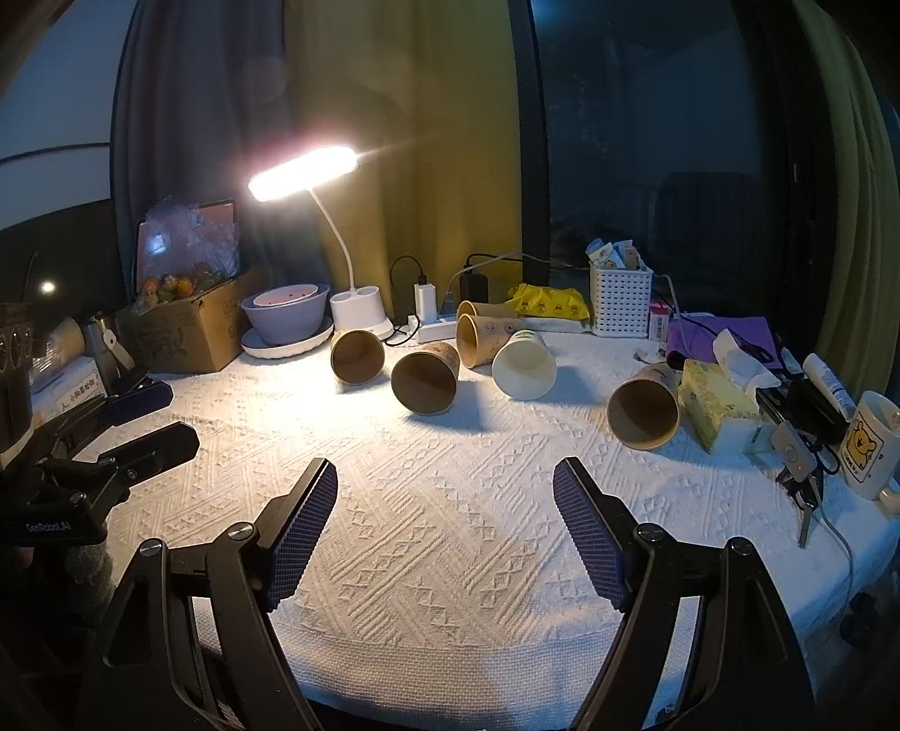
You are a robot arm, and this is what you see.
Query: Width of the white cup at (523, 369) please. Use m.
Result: 0.07
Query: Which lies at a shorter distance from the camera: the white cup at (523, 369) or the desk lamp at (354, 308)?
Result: white cup
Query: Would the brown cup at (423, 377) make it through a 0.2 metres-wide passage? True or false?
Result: true
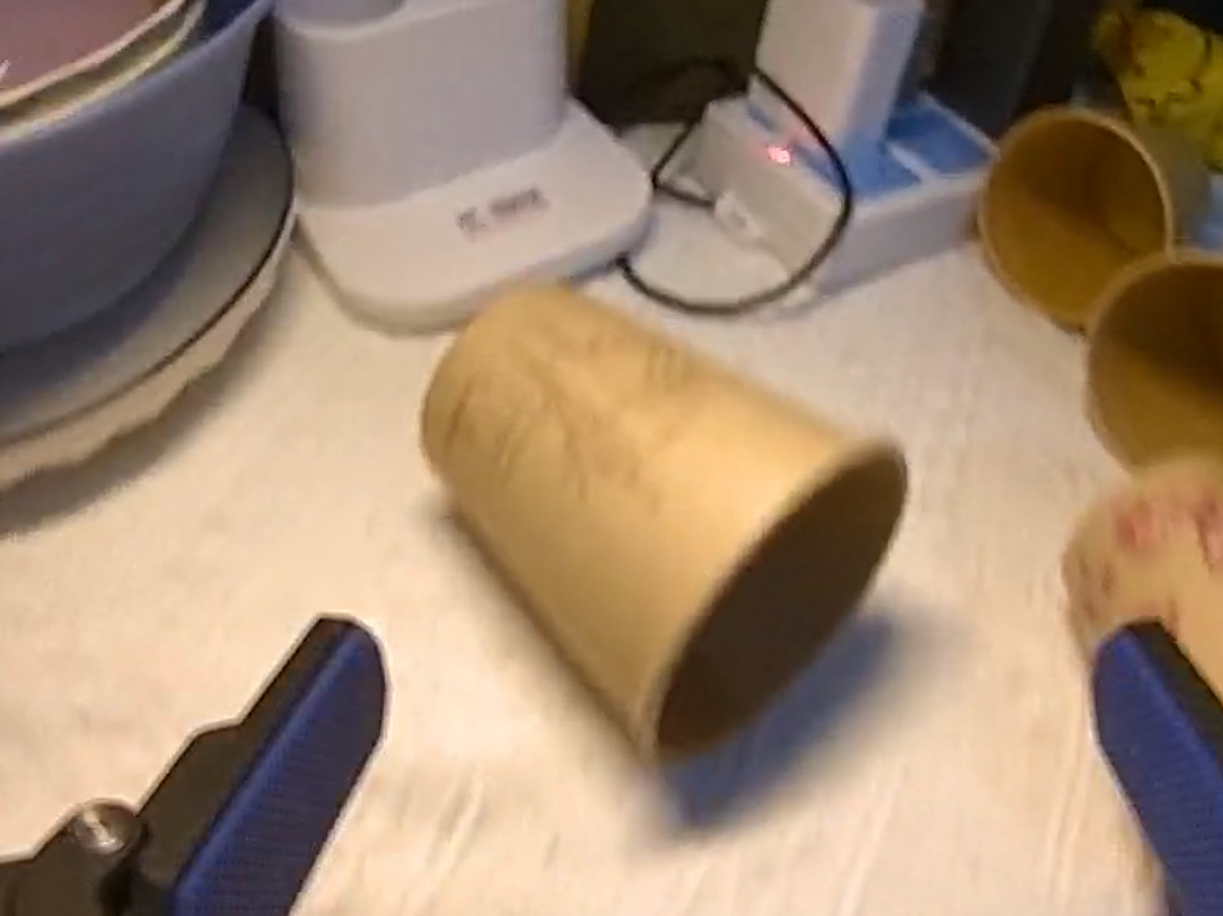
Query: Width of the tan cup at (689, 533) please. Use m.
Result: 0.06
